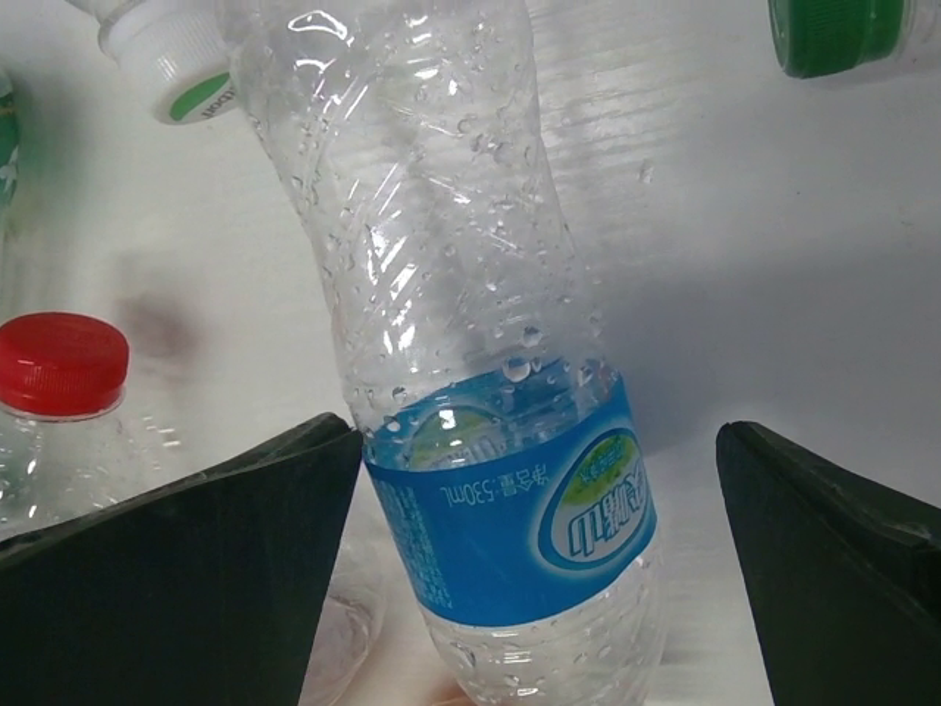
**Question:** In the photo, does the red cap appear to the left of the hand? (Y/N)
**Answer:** Y

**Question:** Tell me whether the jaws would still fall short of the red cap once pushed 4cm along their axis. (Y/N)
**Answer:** N

